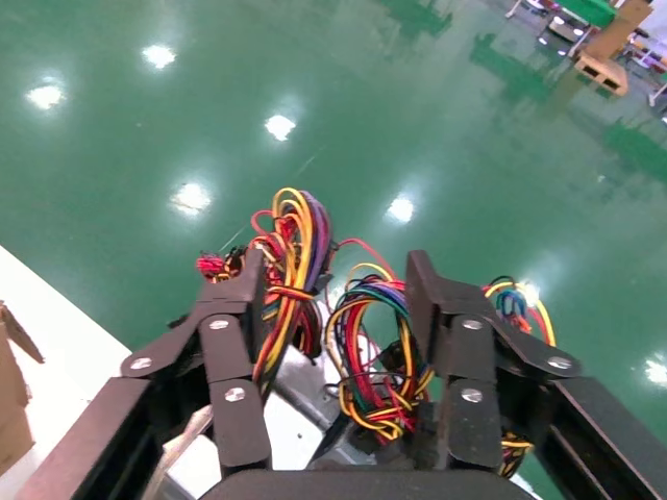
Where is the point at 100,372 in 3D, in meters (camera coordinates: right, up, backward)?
(-0.301, -0.158, -0.566)

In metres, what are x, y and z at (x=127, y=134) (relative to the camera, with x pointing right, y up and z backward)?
(-0.830, 0.464, -1.785)

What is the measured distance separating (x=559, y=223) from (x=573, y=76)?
263.7cm

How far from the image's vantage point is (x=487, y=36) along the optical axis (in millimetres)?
4439

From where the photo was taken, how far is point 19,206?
1.399 meters

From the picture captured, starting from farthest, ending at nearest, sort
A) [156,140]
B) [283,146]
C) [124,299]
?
1. [283,146]
2. [156,140]
3. [124,299]

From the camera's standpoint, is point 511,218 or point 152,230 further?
point 511,218

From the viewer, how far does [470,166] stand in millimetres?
2722

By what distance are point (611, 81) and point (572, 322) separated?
3.856m

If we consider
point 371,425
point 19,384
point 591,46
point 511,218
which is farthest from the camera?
point 591,46

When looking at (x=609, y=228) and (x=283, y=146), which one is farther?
(x=609, y=228)

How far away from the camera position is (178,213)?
1.637 m

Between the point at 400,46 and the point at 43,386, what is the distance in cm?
354.0

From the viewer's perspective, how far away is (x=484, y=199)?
2.544m

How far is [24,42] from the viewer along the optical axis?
190.3 cm

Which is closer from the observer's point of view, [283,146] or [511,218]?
[283,146]

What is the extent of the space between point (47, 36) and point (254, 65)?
1007 mm

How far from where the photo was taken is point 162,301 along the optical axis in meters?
1.388

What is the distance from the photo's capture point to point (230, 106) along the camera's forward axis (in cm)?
216.1

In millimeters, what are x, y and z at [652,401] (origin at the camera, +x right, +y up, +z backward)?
(1364, -651, -2004)

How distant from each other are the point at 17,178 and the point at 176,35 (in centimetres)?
130.5

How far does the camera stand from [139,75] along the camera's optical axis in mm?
2045

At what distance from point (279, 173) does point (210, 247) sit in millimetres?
560
